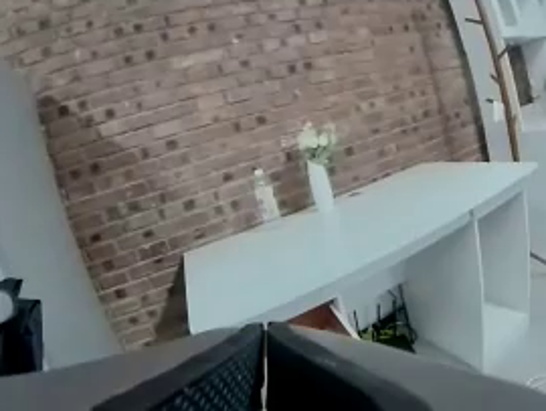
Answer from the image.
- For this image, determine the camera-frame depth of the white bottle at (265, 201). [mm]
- 1045 millimetres.
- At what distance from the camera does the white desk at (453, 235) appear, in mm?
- 912 millimetres.
